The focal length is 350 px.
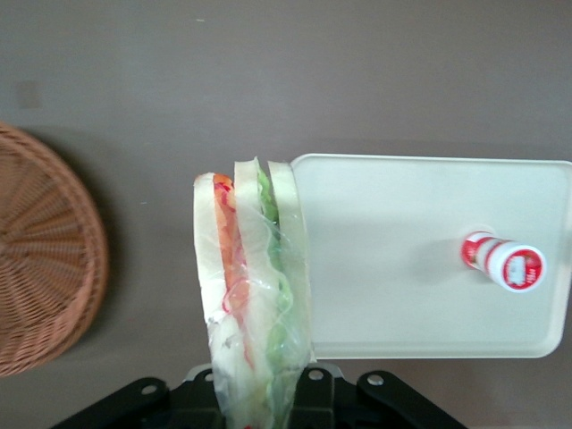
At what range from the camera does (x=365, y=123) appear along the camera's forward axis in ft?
1.367

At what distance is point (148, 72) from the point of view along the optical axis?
0.398 meters

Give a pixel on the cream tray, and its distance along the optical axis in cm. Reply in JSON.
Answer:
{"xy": [393, 296], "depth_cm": 44.9}

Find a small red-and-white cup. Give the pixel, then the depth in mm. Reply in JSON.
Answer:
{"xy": [505, 261], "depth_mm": 361}

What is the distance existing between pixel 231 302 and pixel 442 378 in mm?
459

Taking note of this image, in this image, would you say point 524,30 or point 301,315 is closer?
point 301,315

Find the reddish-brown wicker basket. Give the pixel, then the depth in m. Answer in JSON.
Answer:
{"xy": [45, 259], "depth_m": 0.414}

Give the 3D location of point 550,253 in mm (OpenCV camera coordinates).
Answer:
(339, 44, 447)

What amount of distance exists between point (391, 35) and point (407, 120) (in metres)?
0.099

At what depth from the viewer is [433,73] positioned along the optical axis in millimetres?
410

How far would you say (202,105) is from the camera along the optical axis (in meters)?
0.406

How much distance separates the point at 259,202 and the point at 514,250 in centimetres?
32.4

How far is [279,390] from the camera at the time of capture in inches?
4.24

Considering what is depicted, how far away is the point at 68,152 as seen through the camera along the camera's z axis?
0.408 metres

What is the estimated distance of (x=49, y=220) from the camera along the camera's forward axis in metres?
0.407

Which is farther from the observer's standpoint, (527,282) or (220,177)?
(527,282)

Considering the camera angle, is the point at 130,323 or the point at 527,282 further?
the point at 130,323

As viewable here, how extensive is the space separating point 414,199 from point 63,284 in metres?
0.443

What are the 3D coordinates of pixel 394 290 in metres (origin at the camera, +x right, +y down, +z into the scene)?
(0.137, 0.091, 0.448)

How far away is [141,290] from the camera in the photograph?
0.438m

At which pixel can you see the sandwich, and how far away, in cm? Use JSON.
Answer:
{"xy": [252, 296], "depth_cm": 12.5}
